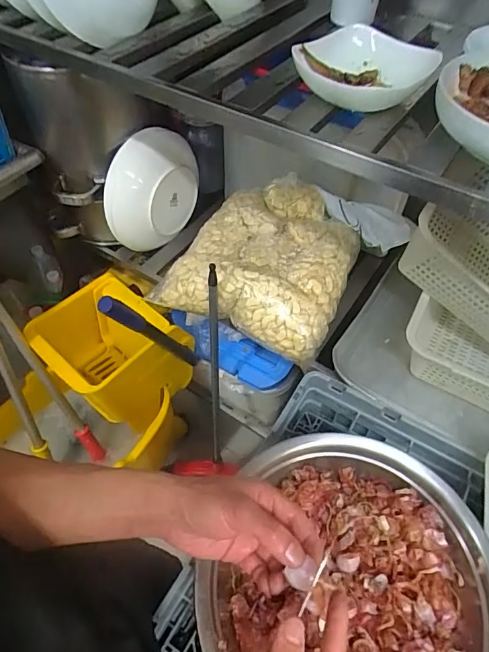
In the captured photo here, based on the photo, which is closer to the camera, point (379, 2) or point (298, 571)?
point (298, 571)

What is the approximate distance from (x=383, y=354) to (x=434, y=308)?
144 mm

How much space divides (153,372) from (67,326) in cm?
21.7

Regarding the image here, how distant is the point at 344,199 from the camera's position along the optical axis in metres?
0.89

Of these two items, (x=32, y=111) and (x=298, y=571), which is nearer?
(x=298, y=571)

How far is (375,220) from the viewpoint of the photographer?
2.911 ft

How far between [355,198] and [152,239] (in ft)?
1.49

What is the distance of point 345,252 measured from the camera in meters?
0.85

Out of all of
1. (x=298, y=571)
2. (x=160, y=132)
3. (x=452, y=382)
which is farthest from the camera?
(x=160, y=132)

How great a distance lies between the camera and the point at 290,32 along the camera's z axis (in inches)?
27.31

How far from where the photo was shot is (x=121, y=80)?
63.9 centimetres

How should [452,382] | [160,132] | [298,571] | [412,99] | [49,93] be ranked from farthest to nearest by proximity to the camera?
[160,132] > [49,93] > [452,382] > [412,99] > [298,571]

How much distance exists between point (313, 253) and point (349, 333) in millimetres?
168

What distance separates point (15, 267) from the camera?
166.2 cm

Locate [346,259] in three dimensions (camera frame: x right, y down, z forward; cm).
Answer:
(19.9, -13.0, 84.8)

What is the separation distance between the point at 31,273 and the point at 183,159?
40.57 inches

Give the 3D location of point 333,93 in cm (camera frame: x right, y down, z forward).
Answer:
(10.7, -28.0, 52.6)

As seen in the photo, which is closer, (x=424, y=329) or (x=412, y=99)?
(x=412, y=99)

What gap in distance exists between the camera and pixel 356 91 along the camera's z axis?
20.02 inches

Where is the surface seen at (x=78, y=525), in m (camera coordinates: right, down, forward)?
(-0.137, 0.164, 0.359)

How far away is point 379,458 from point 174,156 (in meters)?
0.72

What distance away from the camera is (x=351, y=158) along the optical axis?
0.49 metres

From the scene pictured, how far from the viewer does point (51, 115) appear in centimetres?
83.8
